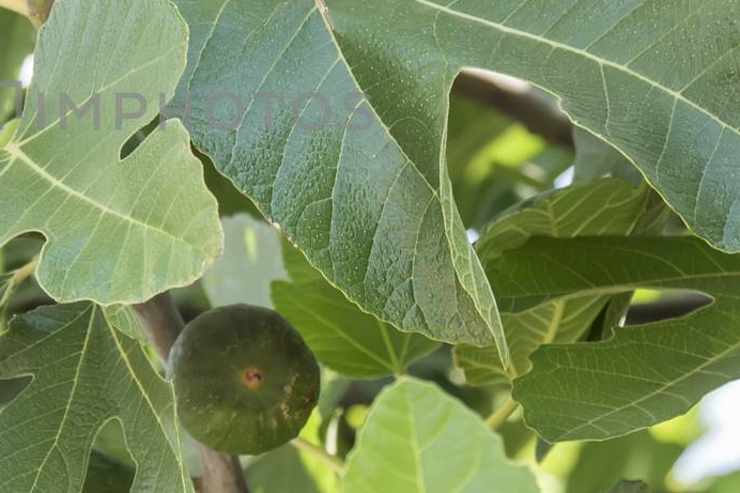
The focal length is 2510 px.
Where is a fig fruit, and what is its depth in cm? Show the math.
Position in the image: (243, 380)
Edges: (199, 317), (288, 442)
Span in pixels = √((288 - 199)² + (442 - 317)²) = 153 px
Real span ≈ 4.4 cm
Distance = focal length × real span / span in pixels = 2510 × 4.4 / 153 = 72.2 cm
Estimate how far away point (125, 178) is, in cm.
59.7
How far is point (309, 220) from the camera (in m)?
0.65
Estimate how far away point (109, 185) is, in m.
0.60
